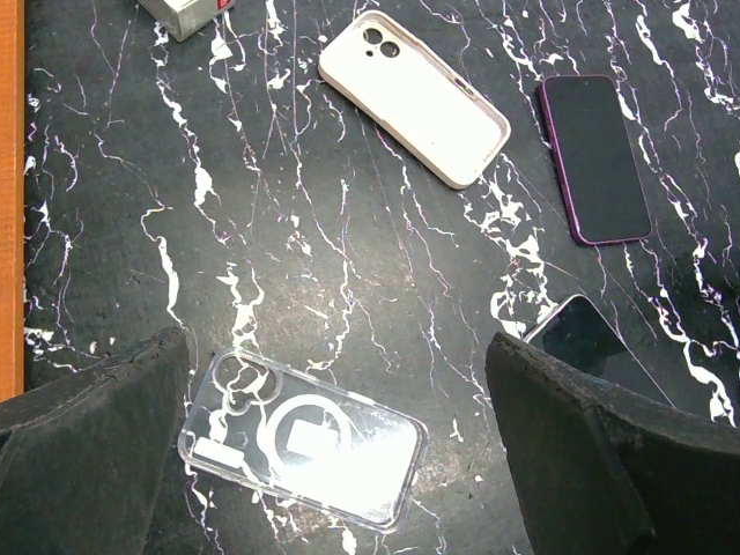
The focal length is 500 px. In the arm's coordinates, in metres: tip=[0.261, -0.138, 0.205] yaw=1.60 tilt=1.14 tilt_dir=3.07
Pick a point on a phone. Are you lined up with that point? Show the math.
Phone: at (578, 98)
Spot straight below the gripper: (278, 379)
Gap right in the picture ≈ 0.244 m
Gap up in the picture ≈ 0.234 m
Picture right, in the arm's axes = (cos(yaw), sin(yaw)) = (cos(1.60), sin(1.60)) = (-0.029, 1.000)
Picture up, in the arm's axes = (-sin(yaw), cos(yaw)) = (-1.000, -0.029)
Move = gap right × picture right + gap up × picture up = 0.244 × (-0.029, 1.000) + 0.234 × (-1.000, -0.029) = (-0.241, 0.237) m
Target = tip + move = (0.261, -0.138) + (-0.241, 0.237) = (0.020, 0.099) m
Distance to move = √((-0.241)² + 0.237²) = 0.338 m
Lined up (within 0.02 m)? 0.338 ≥ 0.02, so no
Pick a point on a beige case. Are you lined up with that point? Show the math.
Beige case: at (412, 93)
Spot straight below the gripper: (278, 379)
Gap right in the picture ≈ 0.096 m
Gap up in the picture ≈ 0.220 m
Picture right, in the arm's axes = (cos(yaw), sin(yaw)) = (cos(1.60), sin(1.60)) = (-0.029, 1.000)
Picture up, in the arm's axes = (-sin(yaw), cos(yaw)) = (-1.000, -0.029)
Move = gap right × picture right + gap up × picture up = 0.096 × (-0.029, 1.000) + 0.220 × (-1.000, -0.029) = (-0.223, 0.090) m
Target = tip + move = (0.261, -0.138) + (-0.223, 0.090) = (0.038, -0.048) m
Distance to move = √((-0.223)² + 0.090²) = 0.240 m
Lined up (within 0.02 m)? 0.240 ≥ 0.02, so no
